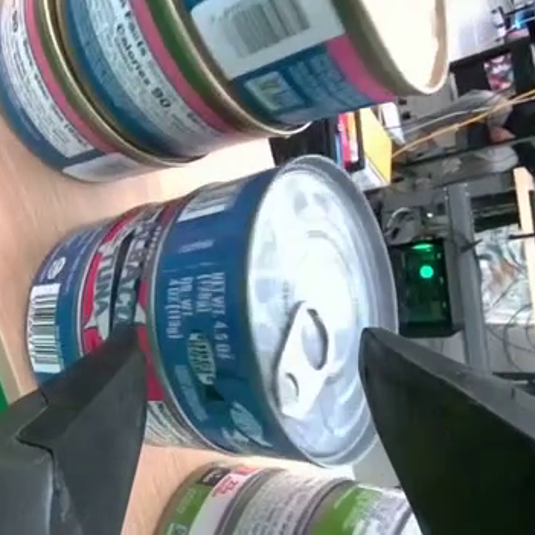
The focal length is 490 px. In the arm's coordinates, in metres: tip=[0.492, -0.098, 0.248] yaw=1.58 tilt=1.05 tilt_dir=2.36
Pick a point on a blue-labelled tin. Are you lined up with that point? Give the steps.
Blue-labelled tin: at (270, 284)
Going straight down, the gripper lands at: (265, 346)
Error right in the image ≈ 0.000 m
Error up in the image ≈ 0.014 m
Image right, in the arm's axes = (cos(yaw), sin(yaw)) = (cos(1.58), sin(1.58)) = (-0.009, 1.000)
Image up, in the arm's axes = (-sin(yaw), cos(yaw)) = (-1.000, -0.009)
Move = error right × image right + error up × image up = 0.000 × (-0.009, 1.000) + 0.014 × (-1.000, -0.009) = (-0.014, 0.000) m
Target = tip + move = (0.492, -0.098) + (-0.014, 0.000) = (0.478, -0.098) m
Distance to move = √((-0.014)² + 0.000²) = 0.014 m
Lined up (within 0.02 m)? 0.014 < 0.02, so yes
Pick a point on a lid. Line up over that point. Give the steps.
Lid: at (322, 282)
Going straight down, the gripper lands at: (265, 346)
Error right in the image ≈ 0.022 m
Error up in the image ≈ 0.019 m
Image right, in the arm's axes = (cos(yaw), sin(yaw)) = (cos(1.58), sin(1.58)) = (-0.009, 1.000)
Image up, in the arm's axes = (-sin(yaw), cos(yaw)) = (-1.000, -0.009)
Move = error right × image right + error up × image up = 0.022 × (-0.009, 1.000) + 0.019 × (-1.000, -0.009) = (-0.019, 0.022) m
Target = tip + move = (0.492, -0.098) + (-0.019, 0.022) = (0.473, -0.076) m
Distance to move = √((-0.019)² + 0.022²) = 0.029 m
Lined up already (within 0.02 m)? 0.029 ≥ 0.02, so no
